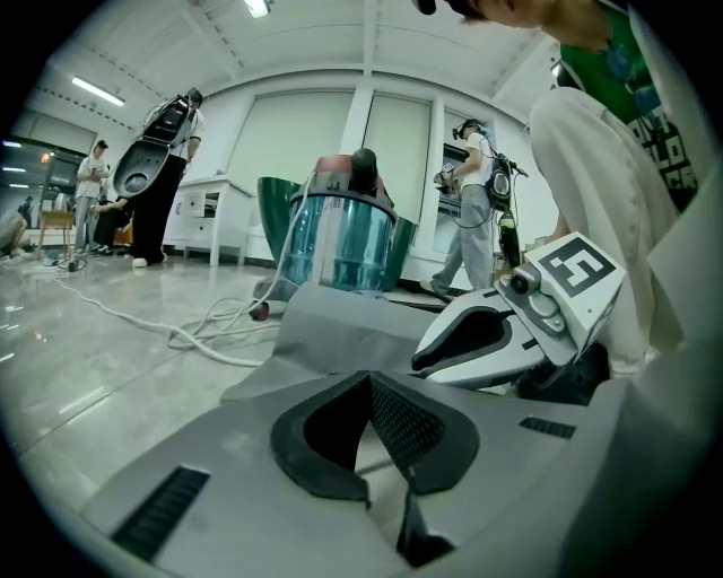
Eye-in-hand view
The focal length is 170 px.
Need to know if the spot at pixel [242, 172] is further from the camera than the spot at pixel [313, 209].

Yes

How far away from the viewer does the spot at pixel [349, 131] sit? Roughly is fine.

5 ft

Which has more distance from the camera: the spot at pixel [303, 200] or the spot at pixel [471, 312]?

The spot at pixel [303, 200]

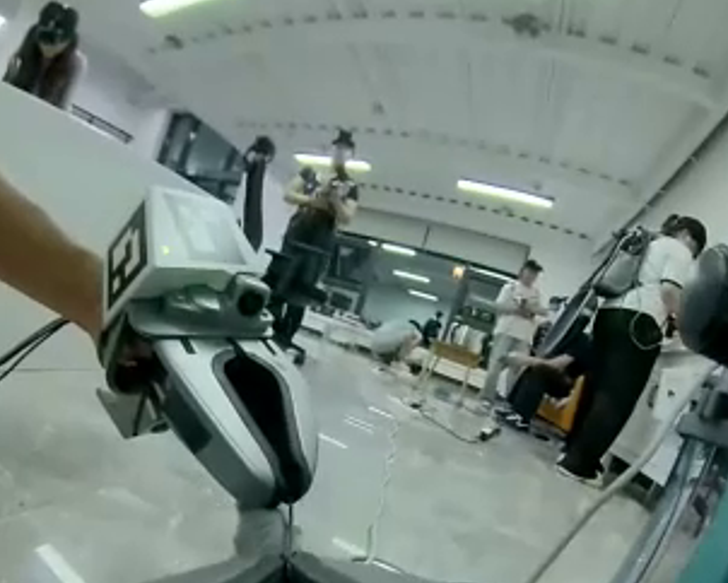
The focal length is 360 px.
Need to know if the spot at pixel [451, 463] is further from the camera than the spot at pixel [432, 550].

Yes

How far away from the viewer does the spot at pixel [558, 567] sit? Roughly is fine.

2 ft

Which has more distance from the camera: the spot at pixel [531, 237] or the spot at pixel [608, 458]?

The spot at pixel [531, 237]

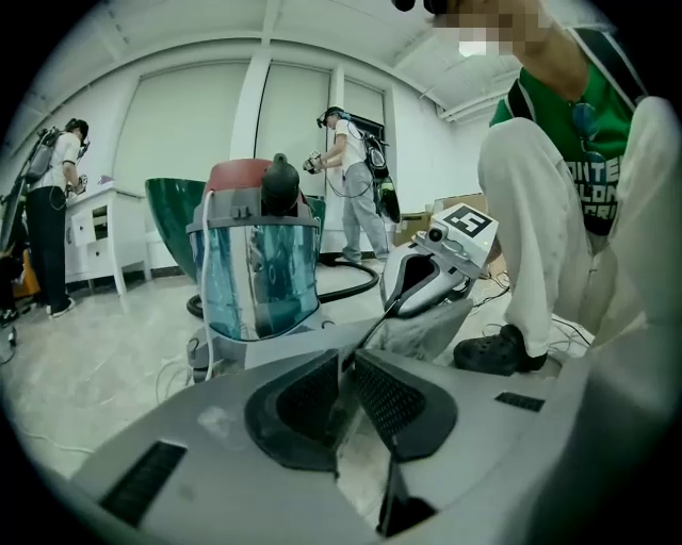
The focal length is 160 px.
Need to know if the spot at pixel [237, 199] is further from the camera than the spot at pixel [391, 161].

No

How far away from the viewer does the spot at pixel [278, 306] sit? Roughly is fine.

1 ft

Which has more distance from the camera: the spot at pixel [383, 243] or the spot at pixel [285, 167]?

The spot at pixel [383, 243]

